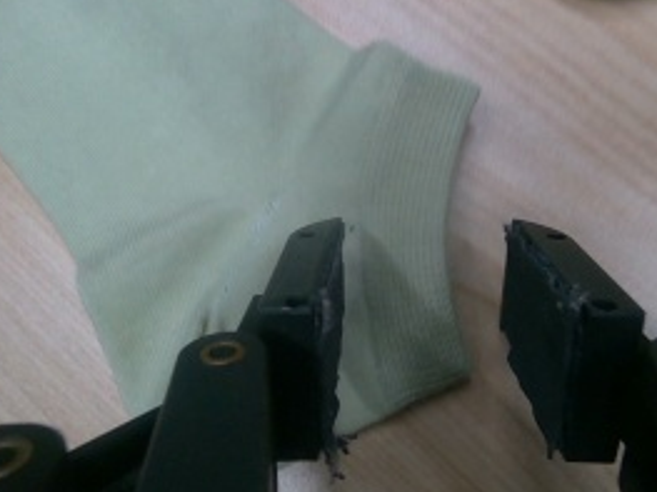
Q1. Measure the spot at x=136, y=51 to the spot at x=520, y=96, straight line. (in inches)
A1. 3.6 inches

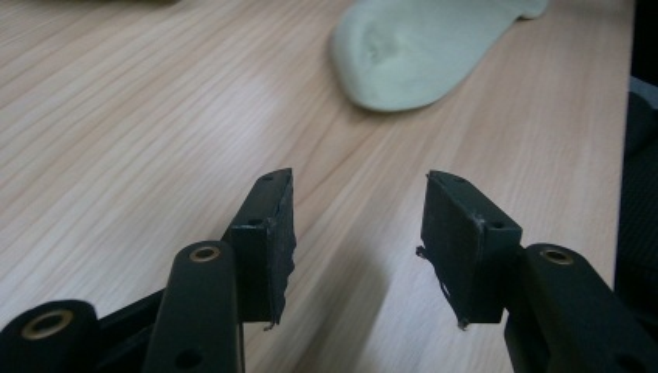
Q2. Measure the spot at x=401, y=84 to the spot at x=382, y=112, straight line. (in inches)
A2. 0.8 inches

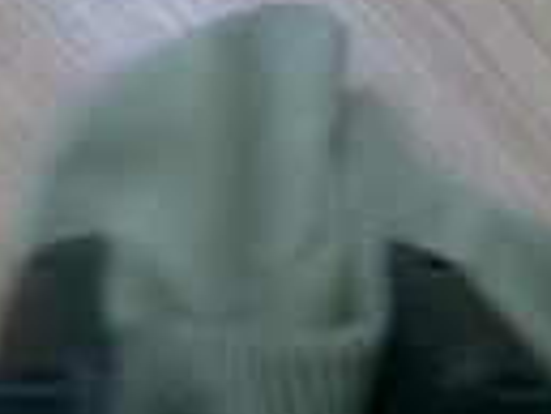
Q3. Measure the spot at x=108, y=53 to the spot at x=44, y=147, straight line. (in inches)
A3. 0.7 inches

